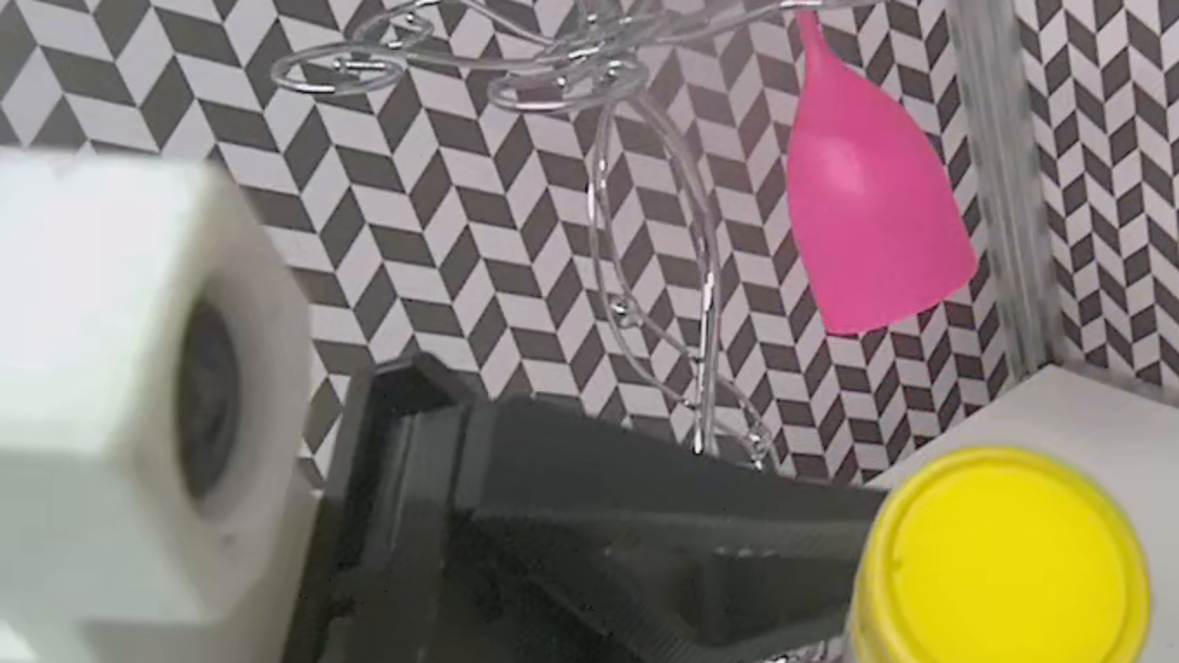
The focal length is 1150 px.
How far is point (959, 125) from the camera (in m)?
0.761
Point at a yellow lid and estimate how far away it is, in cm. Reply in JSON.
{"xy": [1006, 582], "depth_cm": 13.4}
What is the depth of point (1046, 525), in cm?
13.6
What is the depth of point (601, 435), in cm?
17.2
